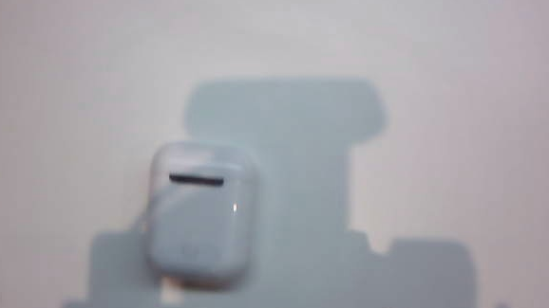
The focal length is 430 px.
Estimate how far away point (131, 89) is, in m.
0.200
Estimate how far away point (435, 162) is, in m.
0.186
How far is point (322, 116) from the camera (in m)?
0.191
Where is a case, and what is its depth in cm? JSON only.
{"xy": [200, 213], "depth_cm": 17.2}
